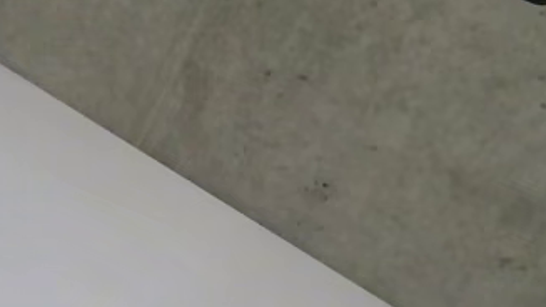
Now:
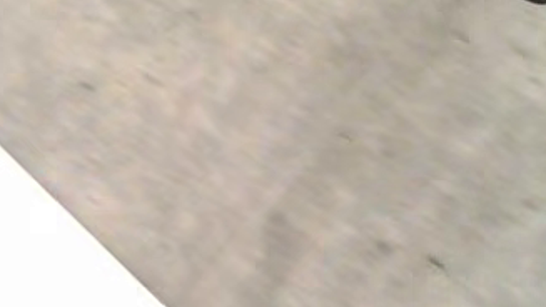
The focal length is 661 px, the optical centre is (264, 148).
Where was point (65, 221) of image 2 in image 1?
[37, 93]
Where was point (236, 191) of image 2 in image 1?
[157, 49]
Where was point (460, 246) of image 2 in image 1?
[317, 64]
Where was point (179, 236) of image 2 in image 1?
[123, 89]
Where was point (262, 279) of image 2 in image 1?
[188, 109]
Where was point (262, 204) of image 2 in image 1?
[178, 56]
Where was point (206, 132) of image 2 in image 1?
[125, 8]
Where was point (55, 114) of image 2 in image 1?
[5, 11]
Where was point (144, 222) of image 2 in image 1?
[95, 83]
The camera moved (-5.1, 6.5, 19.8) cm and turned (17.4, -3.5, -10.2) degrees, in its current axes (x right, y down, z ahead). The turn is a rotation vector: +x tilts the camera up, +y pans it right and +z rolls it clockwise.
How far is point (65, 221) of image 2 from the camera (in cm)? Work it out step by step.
Same point in image 1: (37, 93)
Lens distortion: small
Without the rotation = (37, 93) rotated by (-17.4, 3.5, 10.2) degrees = (74, 258)
Shift in y = 258 - 221 = 37 px
Pixels from centre = 258 - 148 = 110 px
Depth = (focal length * move down - pixels from centre * move ahead) / shift = (661 * 6.5 - 110 * 19.8) / 37 = (4296.5 - 2178) / 37 = 2118.5 / 37 = 57.3 cm
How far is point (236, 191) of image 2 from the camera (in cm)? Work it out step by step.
Same point in image 1: (157, 49)
Lens distortion: small
Without the rotation = (157, 49) rotated by (-17.4, 3.5, 10.2) degrees = (200, 237)
Shift in y = 237 - 191 = 46 px
Pixels from centre = 237 - 148 = 89 px
Depth = (focal length * move down - pixels from centre * move ahead) / shift = (661 * 6.5 - 89 * 19.8) / 46 = (4296.5 - 1762.2) / 46 = 2534.3 / 46 = 55.1 cm
